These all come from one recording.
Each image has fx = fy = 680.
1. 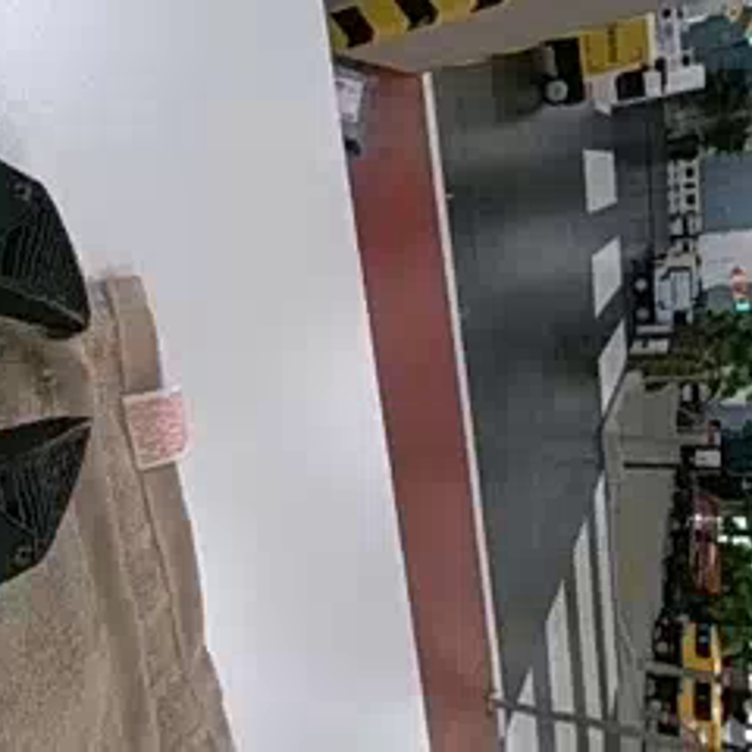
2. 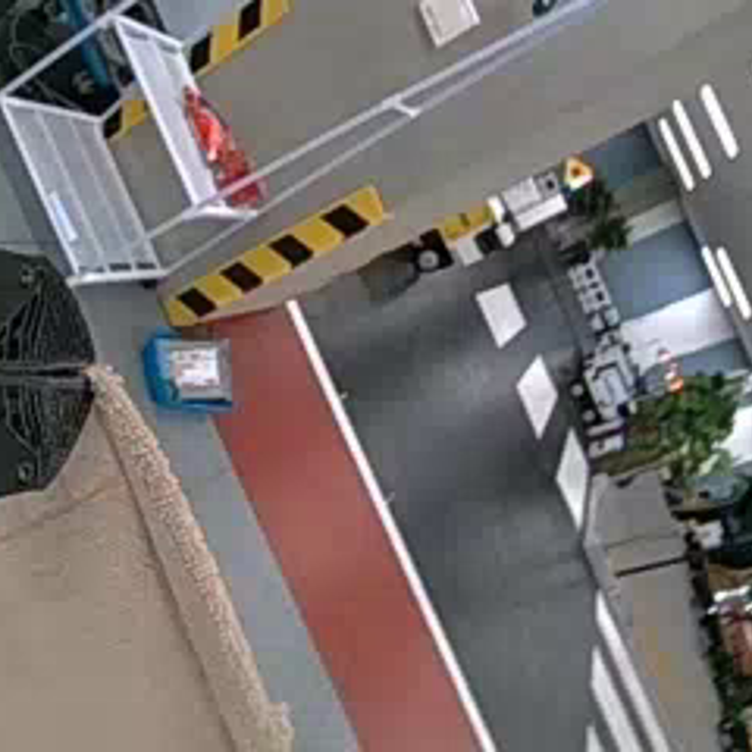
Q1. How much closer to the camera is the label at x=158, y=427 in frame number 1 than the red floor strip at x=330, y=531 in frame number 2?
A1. 232.9 cm

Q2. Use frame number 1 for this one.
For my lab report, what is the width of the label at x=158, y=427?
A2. 2.0 cm

